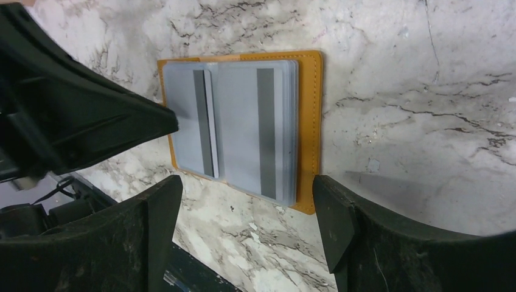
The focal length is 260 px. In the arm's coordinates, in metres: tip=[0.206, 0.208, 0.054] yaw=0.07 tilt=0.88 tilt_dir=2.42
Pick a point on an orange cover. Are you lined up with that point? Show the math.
Orange cover: pixel (308, 58)
Spot straight below the gripper: (281, 164)
Gap right in the picture ≈ 0.014 m
Gap up in the picture ≈ 0.066 m
Picture right, in the arm's axes = (cos(yaw), sin(yaw)) = (cos(0.07), sin(0.07)) = (0.998, 0.070)
Picture up, in the arm's axes = (-sin(yaw), cos(yaw)) = (-0.070, 0.998)
Move = gap right × picture right + gap up × picture up = 0.014 × (0.998, 0.070) + 0.066 × (-0.070, 0.998) = (0.009, 0.067) m
Goal = tip + move = (0.206, 0.208) + (0.009, 0.067) = (0.215, 0.275) m
Length of the move = √(0.009² + 0.067²) = 0.068 m
Lined up (within 0.02 m)? 0.068 ≥ 0.02, so no
